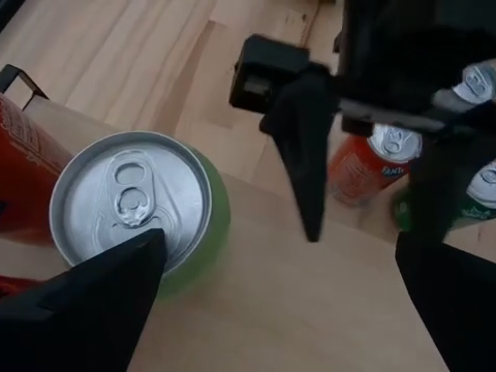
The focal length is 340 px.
Prompt: 37 cm forward along the gripper axis — would that still leave it short of the orange can at column 380, row 155? (yes/no)
Response: No

Prompt: Does the extended centerline of the gripper come within 4.4 cm of the orange can at column 380, row 155? (yes/no)
Response: No

Prompt: What is the separation between the fingertips and the green can at column 133, row 207, in cm?
Response: Approximately 5.1 cm

